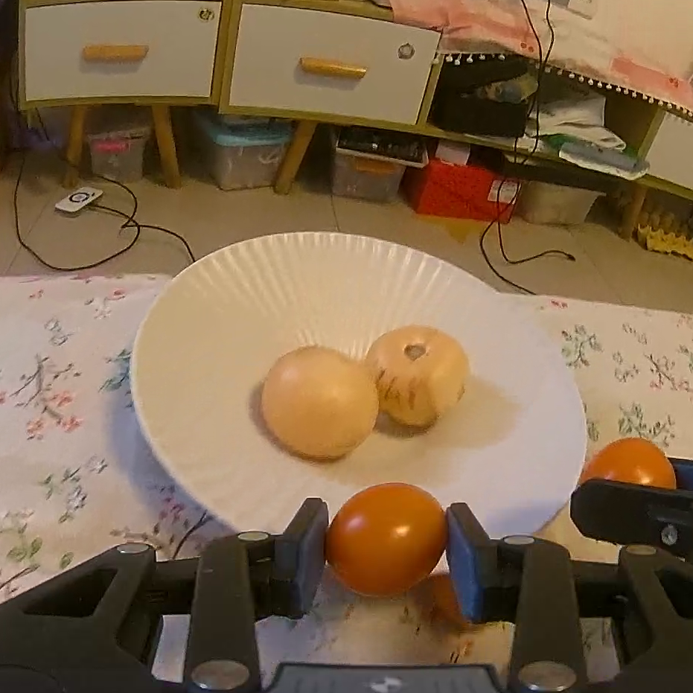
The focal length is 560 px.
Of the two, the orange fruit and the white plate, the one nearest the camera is the orange fruit.
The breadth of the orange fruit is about 0.03 metres.
